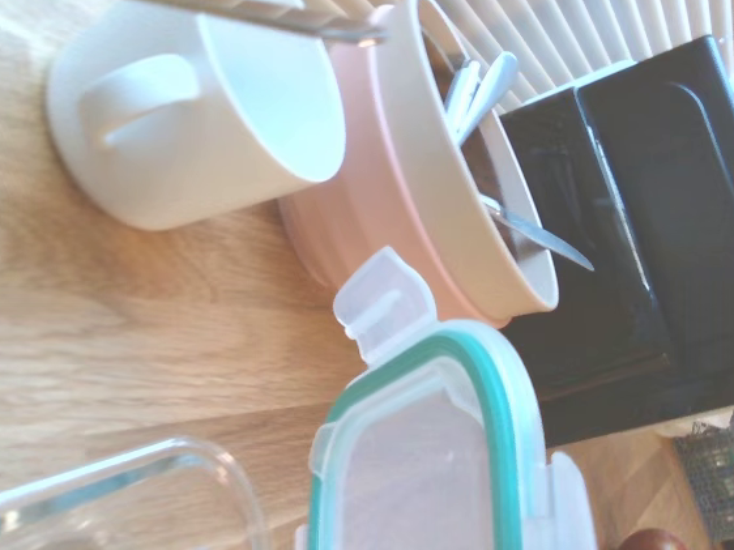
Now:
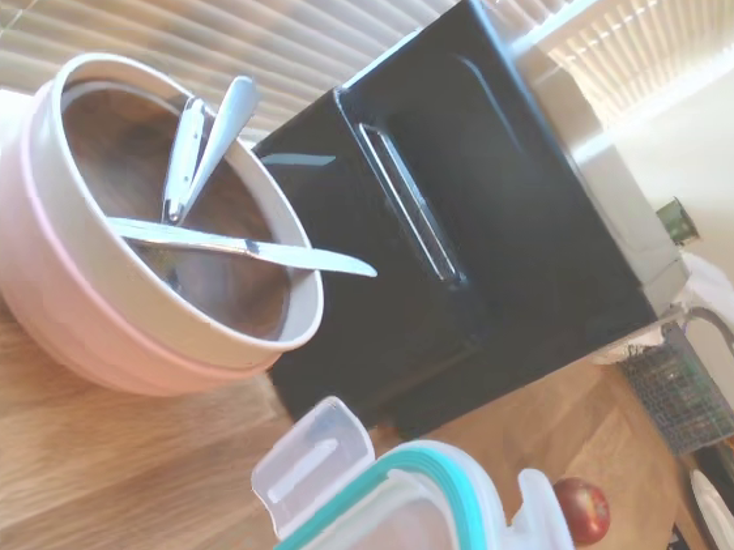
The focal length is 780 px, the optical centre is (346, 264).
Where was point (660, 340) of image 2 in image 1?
[726, 424]
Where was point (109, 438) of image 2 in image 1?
[331, 358]
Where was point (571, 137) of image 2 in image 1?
out of view
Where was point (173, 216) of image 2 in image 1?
hidden
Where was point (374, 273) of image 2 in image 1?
[591, 268]
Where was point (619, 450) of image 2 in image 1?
[671, 521]
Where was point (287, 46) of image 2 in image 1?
[497, 40]
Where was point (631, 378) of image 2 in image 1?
[683, 456]
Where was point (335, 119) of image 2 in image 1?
[569, 113]
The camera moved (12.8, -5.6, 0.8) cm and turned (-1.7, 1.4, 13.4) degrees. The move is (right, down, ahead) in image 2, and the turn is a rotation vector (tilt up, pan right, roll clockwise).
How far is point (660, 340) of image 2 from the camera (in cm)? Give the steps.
Same point in image 1: (726, 424)
Lens distortion: small
With the camera's turn undone = (726, 424) rotated by (1.7, -1.4, -13.4) degrees = (725, 310)
Parallax in x = 725 - 660 = 65 px
Pixels from centre = 725 - 346 = 379 px
Depth = (focal length * move right - pixels from centre * move ahead) / parallax = (780 * 12.8 - 379 * 0.8) / 65 = (9984 - 303.2) / 65 = 9680.8 / 65 = 148.9 cm
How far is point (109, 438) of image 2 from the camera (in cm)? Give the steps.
Same point in image 1: (331, 358)
Lens distortion: small
With the camera's turn undone = (331, 358) rotated by (1.7, -1.4, -13.4) degrees = (332, 338)
Parallax in x = 332 - 109 = 223 px
Pixels from centre = 332 - 346 = -14 px
Depth = (focal length * move right - pixels from centre * move ahead) / parallax = (780 * 12.8 - (-14) * 0.8) / 223 = (9984 - (-11.2)) / 223 = 9995.2 / 223 = 44.8 cm
